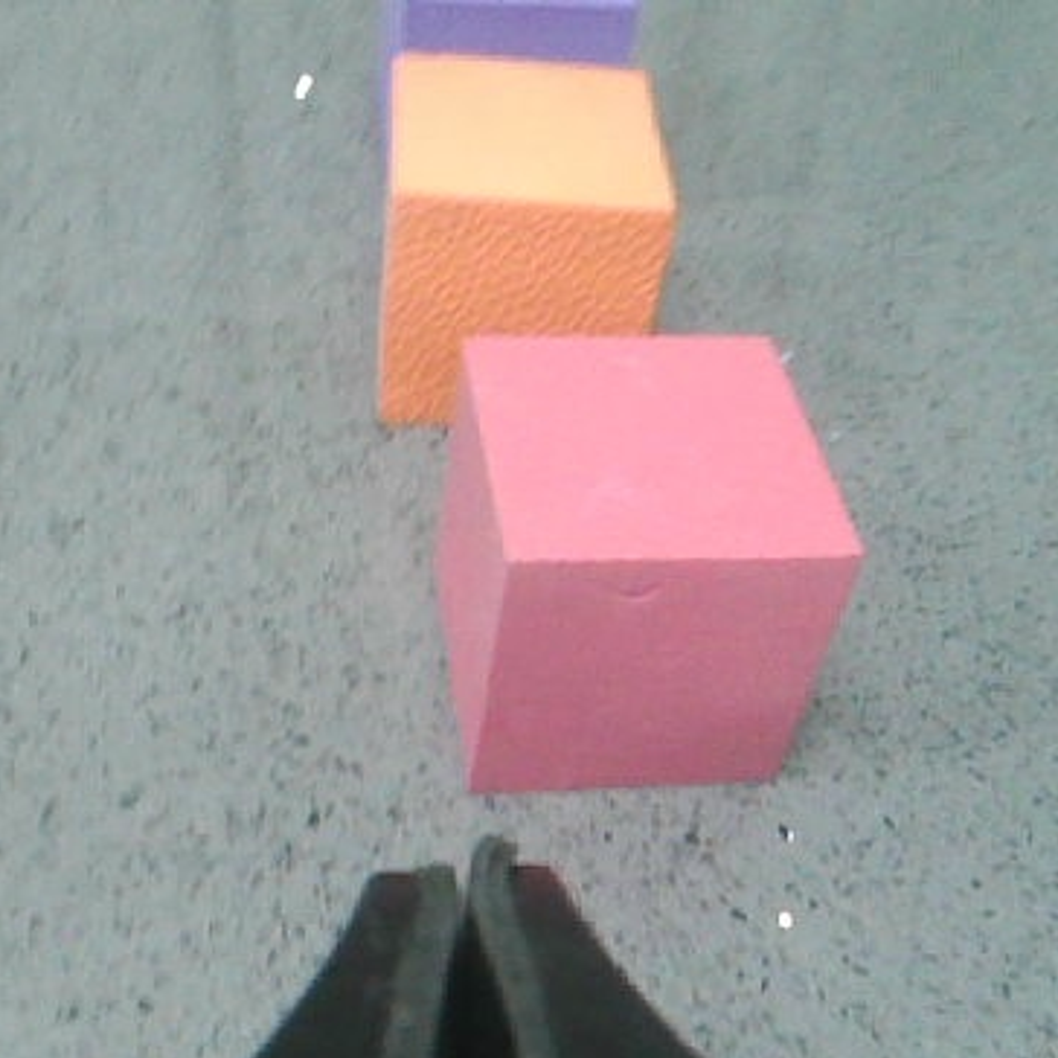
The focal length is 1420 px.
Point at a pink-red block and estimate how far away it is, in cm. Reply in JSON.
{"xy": [646, 550], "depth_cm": 22.8}
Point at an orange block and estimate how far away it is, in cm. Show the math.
Location: (530, 204)
Endpoints: (388, 237), (669, 251)
Span in the image = sqrt((669 - 388)**2 + (251 - 237)**2) = 281 px
Physical span ~ 6.0 cm
Depth = focal length * physical span / span in the image = 1420 * 6.0 / 281 = 30.3 cm
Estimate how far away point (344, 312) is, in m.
0.372
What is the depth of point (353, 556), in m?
0.307
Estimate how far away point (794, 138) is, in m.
0.458
